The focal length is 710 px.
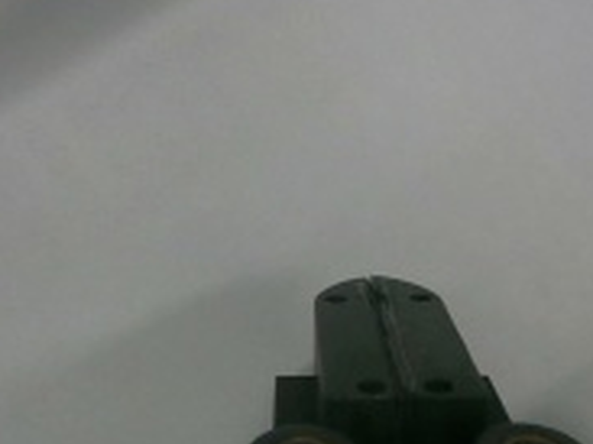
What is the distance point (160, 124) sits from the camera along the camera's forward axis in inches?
5.20

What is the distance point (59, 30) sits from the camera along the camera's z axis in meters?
0.136

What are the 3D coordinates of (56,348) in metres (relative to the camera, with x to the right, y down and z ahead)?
(-0.040, 0.021, 0.117)

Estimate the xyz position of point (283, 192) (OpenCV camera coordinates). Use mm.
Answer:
(-2, -5, 130)

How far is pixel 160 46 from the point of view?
0.137 metres

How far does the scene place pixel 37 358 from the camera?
0.381ft

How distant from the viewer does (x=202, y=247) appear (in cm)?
12.5

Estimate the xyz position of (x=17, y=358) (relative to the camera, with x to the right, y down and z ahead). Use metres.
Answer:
(-0.046, 0.023, 0.116)

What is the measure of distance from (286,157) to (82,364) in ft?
0.170

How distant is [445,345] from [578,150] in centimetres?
7.4

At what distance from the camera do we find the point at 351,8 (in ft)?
0.473

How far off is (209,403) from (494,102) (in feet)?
0.262

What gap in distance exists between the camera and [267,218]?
0.128m

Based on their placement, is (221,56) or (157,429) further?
(221,56)

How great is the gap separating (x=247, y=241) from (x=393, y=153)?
3.3cm

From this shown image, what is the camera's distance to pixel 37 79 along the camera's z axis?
13.3 cm

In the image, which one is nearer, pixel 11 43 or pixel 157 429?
pixel 157 429

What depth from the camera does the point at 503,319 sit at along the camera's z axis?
0.126 metres

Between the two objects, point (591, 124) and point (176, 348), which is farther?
point (591, 124)

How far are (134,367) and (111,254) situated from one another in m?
0.020
